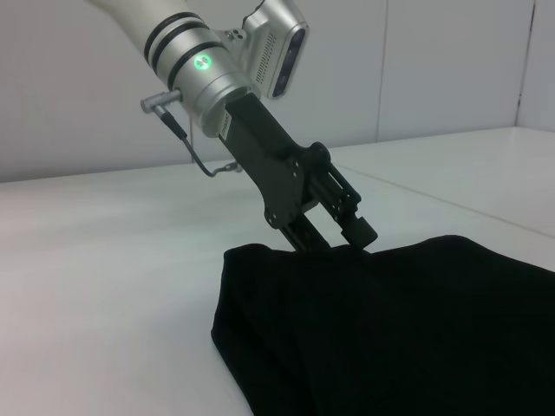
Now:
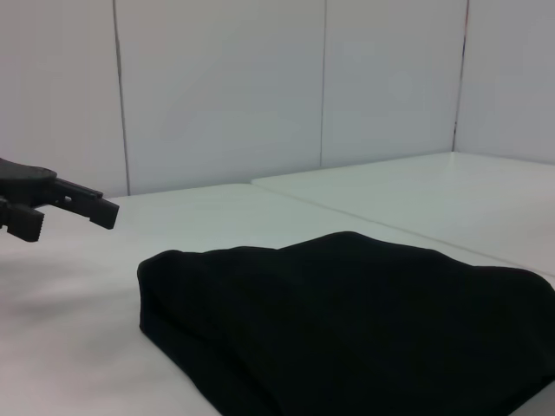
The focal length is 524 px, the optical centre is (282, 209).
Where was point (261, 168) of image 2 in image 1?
[318, 138]
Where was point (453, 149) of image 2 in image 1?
[515, 124]
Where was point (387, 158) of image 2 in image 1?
[446, 131]
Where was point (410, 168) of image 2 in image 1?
[469, 143]
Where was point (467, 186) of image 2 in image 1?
[527, 163]
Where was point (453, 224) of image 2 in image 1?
[509, 201]
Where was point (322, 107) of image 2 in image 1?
[382, 79]
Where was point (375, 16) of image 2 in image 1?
out of view
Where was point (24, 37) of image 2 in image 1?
[103, 8]
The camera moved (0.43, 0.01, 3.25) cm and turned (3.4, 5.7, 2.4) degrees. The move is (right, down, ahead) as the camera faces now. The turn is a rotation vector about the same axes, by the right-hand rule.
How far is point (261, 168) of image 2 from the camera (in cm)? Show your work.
Same point in image 1: (318, 138)
Lens distortion: small
With the camera's turn undone = (318, 138) rotated by (-3.4, -5.7, -2.4) degrees = (263, 169)
Shift in x = 263 − 261 = 2 px, too small to triangulate
Depth ≈ 98.0 cm
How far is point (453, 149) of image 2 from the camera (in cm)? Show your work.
Same point in image 1: (515, 124)
Lens distortion: small
With the camera's turn undone = (515, 124) rotated by (-3.4, -5.7, -2.4) degrees = (451, 150)
Shift in x = 451 − 453 = -2 px, too small to triangulate
Depth ≈ 127.5 cm
